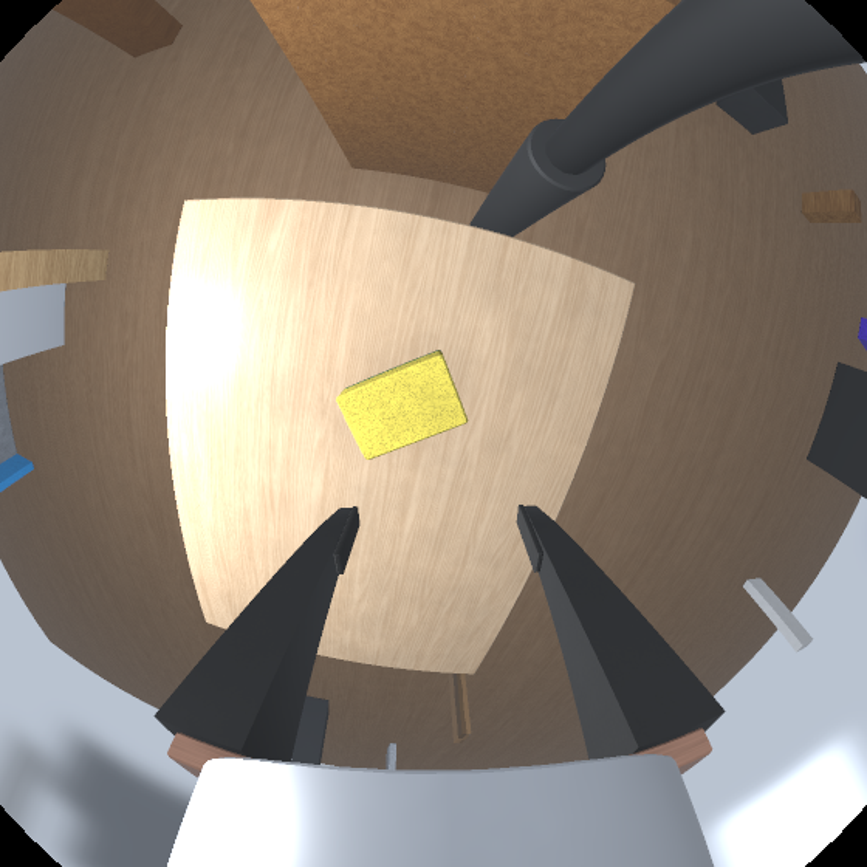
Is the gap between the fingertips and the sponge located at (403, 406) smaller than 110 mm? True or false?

false

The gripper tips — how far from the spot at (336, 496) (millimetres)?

roughly 321 mm

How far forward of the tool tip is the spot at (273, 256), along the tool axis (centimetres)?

roughly 24.8 cm

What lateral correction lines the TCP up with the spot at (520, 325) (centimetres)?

right by 8.9 cm

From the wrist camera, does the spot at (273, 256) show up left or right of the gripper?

left

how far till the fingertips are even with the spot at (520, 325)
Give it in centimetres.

roughly 26.1 cm

